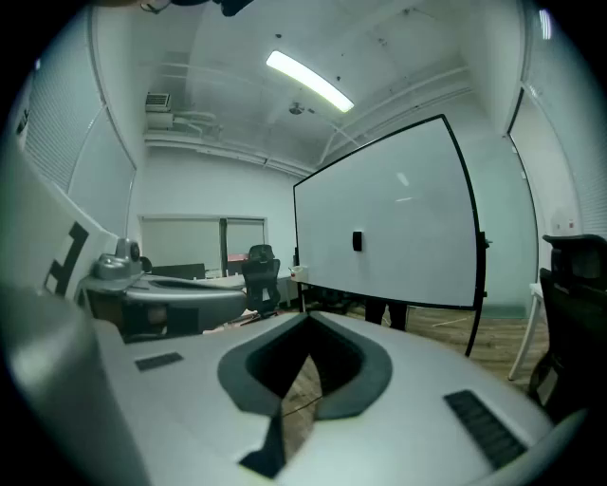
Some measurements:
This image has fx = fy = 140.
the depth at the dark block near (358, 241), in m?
0.76m
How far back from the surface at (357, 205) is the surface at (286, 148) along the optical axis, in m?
1.92m
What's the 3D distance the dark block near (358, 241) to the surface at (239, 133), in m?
2.79m
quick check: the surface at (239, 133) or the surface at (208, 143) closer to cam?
the surface at (208, 143)
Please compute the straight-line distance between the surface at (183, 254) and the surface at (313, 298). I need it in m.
2.35m
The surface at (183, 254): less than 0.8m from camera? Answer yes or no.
no
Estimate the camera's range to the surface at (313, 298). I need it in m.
2.51m
